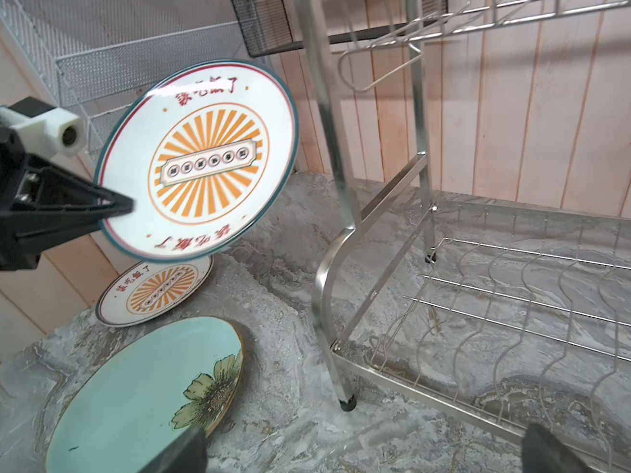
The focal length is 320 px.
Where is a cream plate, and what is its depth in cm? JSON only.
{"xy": [200, 148], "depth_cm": 31.4}
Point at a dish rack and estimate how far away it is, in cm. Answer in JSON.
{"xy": [560, 319], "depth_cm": 35.3}
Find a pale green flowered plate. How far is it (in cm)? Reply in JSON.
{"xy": [165, 385], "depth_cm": 37.1}
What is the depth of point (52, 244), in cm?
27.0
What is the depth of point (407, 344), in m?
0.364
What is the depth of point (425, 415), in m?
0.300
